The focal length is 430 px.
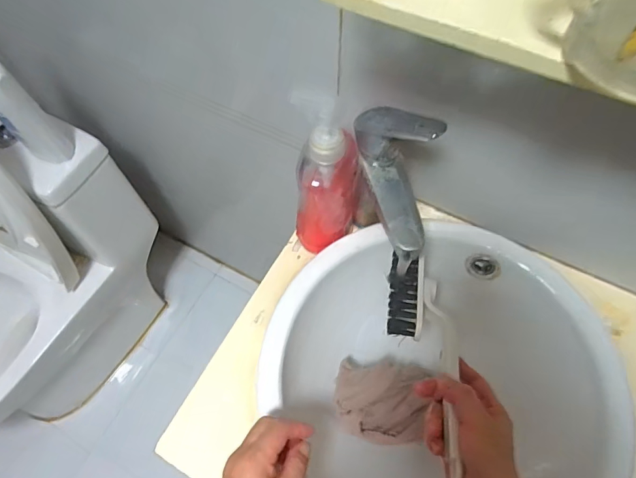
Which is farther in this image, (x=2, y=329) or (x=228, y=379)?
(x=2, y=329)

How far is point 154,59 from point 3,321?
78.7cm

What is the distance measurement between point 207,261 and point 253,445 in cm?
112.5

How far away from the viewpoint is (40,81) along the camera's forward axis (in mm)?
1030

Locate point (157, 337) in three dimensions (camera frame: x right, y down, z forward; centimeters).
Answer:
(-51.3, 31.3, 136.1)

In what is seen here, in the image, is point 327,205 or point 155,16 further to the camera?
point 155,16

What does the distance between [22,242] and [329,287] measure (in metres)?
0.640

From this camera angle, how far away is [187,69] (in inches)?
47.38

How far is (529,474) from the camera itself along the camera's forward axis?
443 mm

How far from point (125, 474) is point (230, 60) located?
1275 millimetres

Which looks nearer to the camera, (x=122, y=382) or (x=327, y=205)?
(x=327, y=205)

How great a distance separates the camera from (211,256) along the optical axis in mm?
1475

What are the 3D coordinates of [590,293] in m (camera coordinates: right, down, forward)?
(0.333, 0.066, 0.531)

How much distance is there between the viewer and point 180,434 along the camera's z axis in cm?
47.5

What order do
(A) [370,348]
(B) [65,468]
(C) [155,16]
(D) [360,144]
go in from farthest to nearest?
1. (B) [65,468]
2. (C) [155,16]
3. (A) [370,348]
4. (D) [360,144]

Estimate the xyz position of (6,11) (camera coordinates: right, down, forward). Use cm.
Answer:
(-65.5, -47.7, 89.3)

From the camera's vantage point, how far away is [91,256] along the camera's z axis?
96.6 cm

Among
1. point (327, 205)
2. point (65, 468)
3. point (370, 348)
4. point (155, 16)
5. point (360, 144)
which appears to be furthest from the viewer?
point (65, 468)

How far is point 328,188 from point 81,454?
1.255m

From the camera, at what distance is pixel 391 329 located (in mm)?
451

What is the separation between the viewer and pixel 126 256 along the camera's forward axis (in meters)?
1.037

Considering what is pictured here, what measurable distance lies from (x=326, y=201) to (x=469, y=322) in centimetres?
23.9

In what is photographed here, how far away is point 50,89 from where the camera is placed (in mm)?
1059
